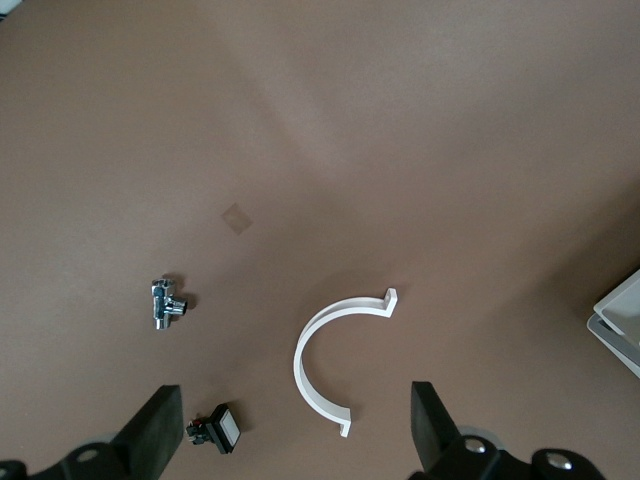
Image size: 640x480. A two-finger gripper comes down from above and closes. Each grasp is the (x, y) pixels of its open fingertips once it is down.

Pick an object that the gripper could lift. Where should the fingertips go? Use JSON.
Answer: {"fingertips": [[149, 302], [196, 303]]}

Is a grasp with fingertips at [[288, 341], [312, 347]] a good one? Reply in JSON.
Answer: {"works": true}

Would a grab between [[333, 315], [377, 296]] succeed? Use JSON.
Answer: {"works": false, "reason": "too_narrow"}

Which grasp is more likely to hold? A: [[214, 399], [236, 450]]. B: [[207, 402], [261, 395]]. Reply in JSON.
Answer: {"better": "A", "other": "misses"}

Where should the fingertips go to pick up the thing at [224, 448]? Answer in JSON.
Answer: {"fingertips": [[199, 429], [250, 420]]}

